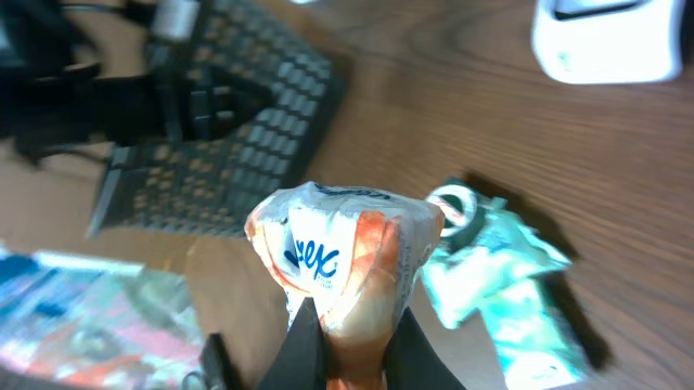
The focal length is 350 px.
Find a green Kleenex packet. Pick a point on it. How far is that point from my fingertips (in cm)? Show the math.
Where the fingertips would meet: pixel (343, 322), depth: about 9.5 cm
Green Kleenex packet: pixel (543, 362), depth: about 24.5 cm
Ahead = object depth - fingertip depth = 24.5 - 9.5 = 15.0 cm
Right of the fingertips: about 14.1 cm
Down from the fingertips: about 8.4 cm
Distance = sqrt(ahead^2 + right^2 + down^2) = sqrt(15.0^2 + 14.1^2 + 8.4^2) = 22.2 cm
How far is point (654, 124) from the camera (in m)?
0.26
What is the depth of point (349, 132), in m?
0.56
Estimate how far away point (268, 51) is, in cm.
49.9
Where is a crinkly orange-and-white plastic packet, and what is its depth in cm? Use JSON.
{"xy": [343, 238], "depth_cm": 7.5}
